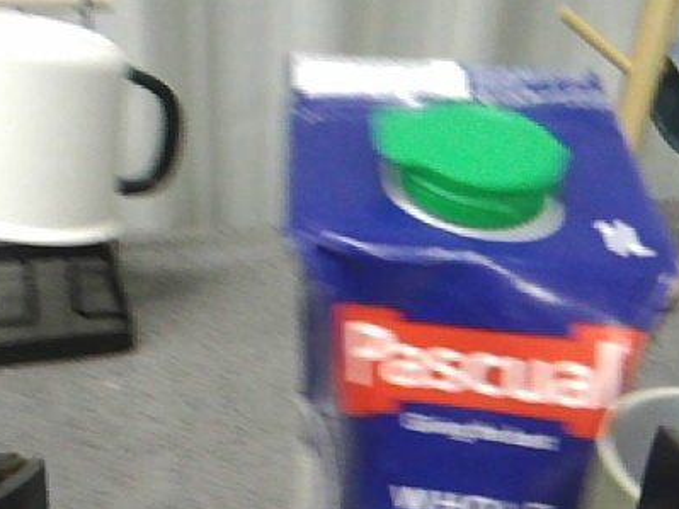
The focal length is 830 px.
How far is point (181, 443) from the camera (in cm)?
39.4
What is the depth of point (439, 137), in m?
0.158
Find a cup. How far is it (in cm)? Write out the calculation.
Position in the image: (22, 94)
Edge pixels: (36, 242), (54, 20)
Size in pixels = √((54 − 36)² + (242 − 20)²) = 223 px
Actual size ≈ 9.7 cm
Distance = focal length × actual size / size in pixels = 830 × 9.7 / 223 = 36.1 cm
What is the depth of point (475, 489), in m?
0.159
